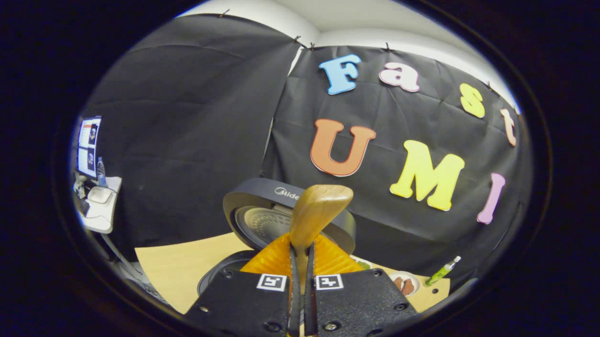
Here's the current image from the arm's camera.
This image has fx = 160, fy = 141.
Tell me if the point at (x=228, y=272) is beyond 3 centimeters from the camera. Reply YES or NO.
YES

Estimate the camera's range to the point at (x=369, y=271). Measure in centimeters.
6.1

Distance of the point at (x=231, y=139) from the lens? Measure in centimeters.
81.8

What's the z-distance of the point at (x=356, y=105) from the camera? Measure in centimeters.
72.0

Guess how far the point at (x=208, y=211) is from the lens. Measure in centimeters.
92.2

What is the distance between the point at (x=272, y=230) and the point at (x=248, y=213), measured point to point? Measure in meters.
0.061

